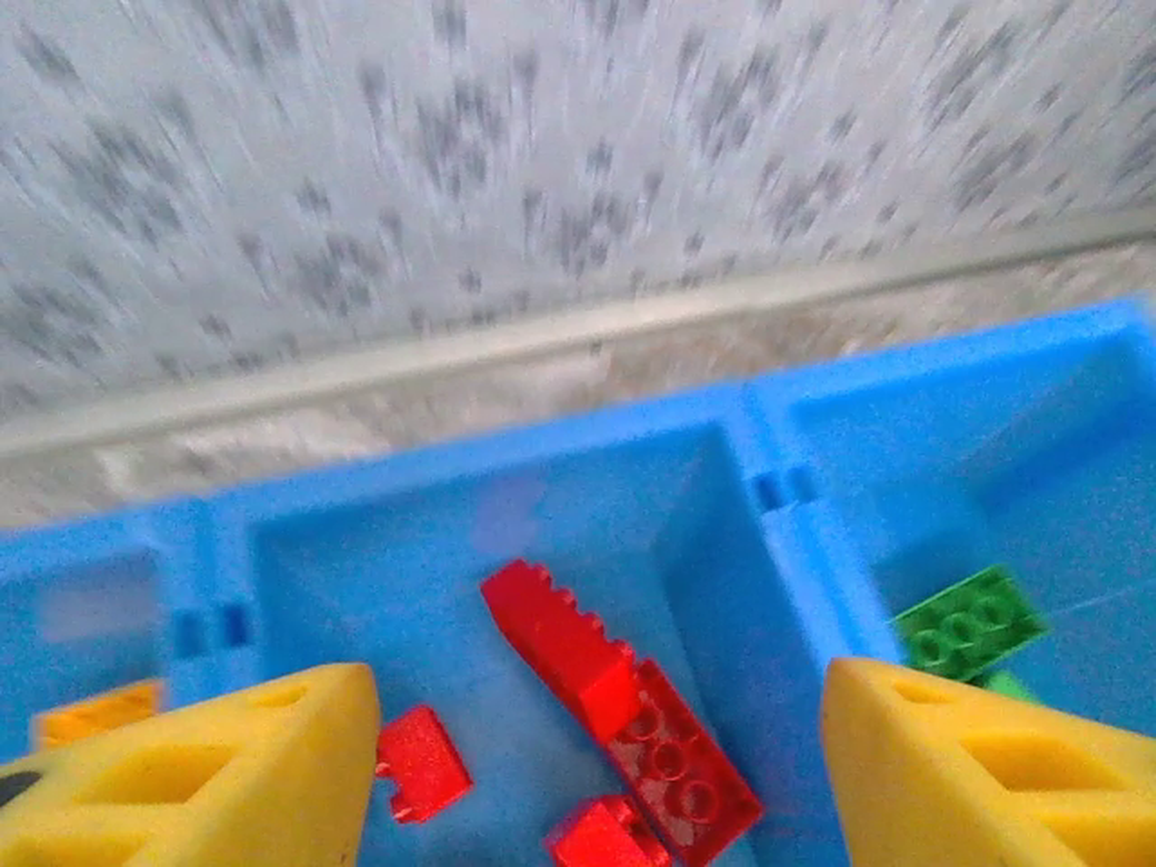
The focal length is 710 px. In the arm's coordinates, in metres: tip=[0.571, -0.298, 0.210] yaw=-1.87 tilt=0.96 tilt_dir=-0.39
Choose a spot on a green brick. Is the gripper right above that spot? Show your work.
Green brick: at (967, 620)
Spot straight below the gripper: (538, 780)
Gap right in the image ≈ 0.165 m
Gap up in the image ≈ 0.055 m
Image right, in the arm's axes = (cos(yaw), sin(yaw)) = (cos(-1.87), sin(-1.87)) = (-0.295, -0.956)
Image up, in the arm's axes = (-sin(yaw), cos(yaw)) = (0.956, -0.295)
Move = gap right · image right + gap up · image up = 0.165 · (-0.295, -0.956) + 0.055 · (0.956, -0.295) = (0.004, -0.174) m
Target = tip + move = (0.571, -0.298) + (0.004, -0.174) = (0.575, -0.472) m
Distance to move = √(0.004² + (-0.174)²) = 0.174 m
Lined up (within 0.02 m)? 0.174 ≥ 0.02, so no
